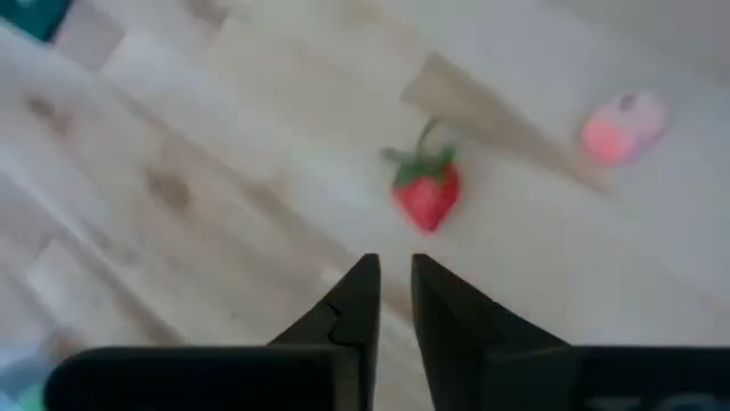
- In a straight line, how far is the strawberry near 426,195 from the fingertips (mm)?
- 73 millimeters
